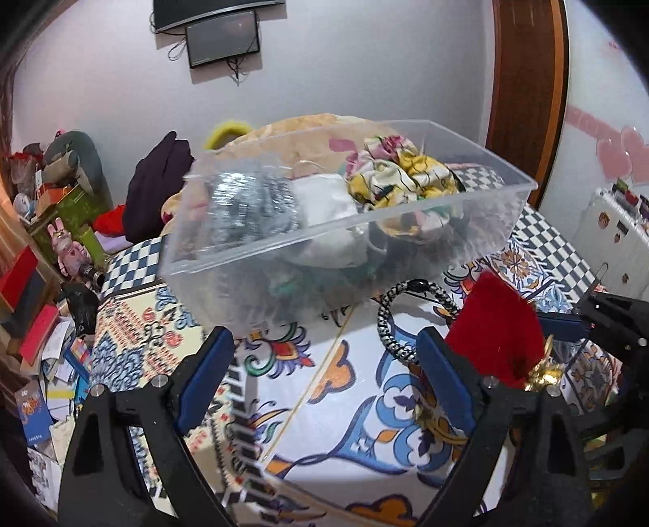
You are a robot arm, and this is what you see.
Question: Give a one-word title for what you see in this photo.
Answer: Tidying

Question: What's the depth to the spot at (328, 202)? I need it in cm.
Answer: 14.9 centimetres.

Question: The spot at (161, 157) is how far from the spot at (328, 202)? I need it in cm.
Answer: 83.5 centimetres.

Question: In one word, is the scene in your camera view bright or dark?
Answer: Bright

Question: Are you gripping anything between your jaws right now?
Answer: No, your jaws are open and nothing is gripped between them.

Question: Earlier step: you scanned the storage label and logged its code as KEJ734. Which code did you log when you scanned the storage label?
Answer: The code was KEJ734.

